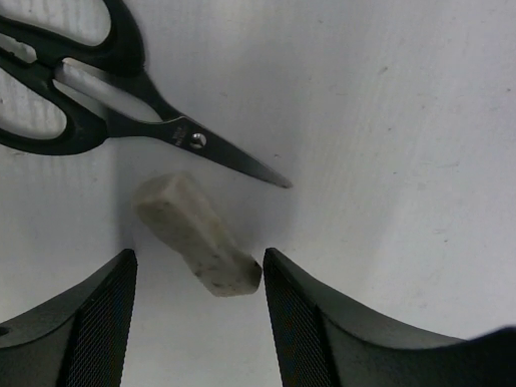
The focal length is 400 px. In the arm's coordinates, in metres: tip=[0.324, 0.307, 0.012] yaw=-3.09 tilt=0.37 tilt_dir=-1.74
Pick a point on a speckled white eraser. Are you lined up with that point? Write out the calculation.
Speckled white eraser: pixel (171, 205)
Going straight down, the gripper lands at: (199, 246)
Error right in the image ≈ -0.009 m
Error up in the image ≈ 0.022 m
Image right, in the arm's axes = (cos(yaw), sin(yaw)) = (cos(-3.09), sin(-3.09)) = (-0.999, -0.052)
Image up, in the arm's axes = (-sin(yaw), cos(yaw)) = (0.052, -0.999)
Move = error right × image right + error up × image up = -0.009 × (-0.999, -0.052) + 0.022 × (0.052, -0.999) = (0.010, -0.022) m
New position = tip + move = (0.324, 0.307) + (0.010, -0.022) = (0.334, 0.285) m
Distance to move = √(0.010² + (-0.022)²) = 0.024 m
Lined up (within 0.02 m)? 0.024 ≥ 0.02, so no
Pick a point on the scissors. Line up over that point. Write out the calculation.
Scissors: pixel (118, 56)
Going straight down, the gripper lands at: (199, 246)
Error right in the image ≈ -0.023 m
Error up in the image ≈ 0.068 m
Image right, in the arm's axes = (cos(yaw), sin(yaw)) = (cos(-3.09), sin(-3.09)) = (-0.999, -0.052)
Image up, in the arm's axes = (-sin(yaw), cos(yaw)) = (0.052, -0.999)
Move = error right × image right + error up × image up = -0.023 × (-0.999, -0.052) + 0.068 × (0.052, -0.999) = (0.027, -0.067) m
New position = tip + move = (0.324, 0.307) + (0.027, -0.067) = (0.351, 0.240) m
Distance to move = √(0.027² + (-0.067)²) = 0.072 m
Already lined up (within 0.02 m)? 0.072 ≥ 0.02, so no
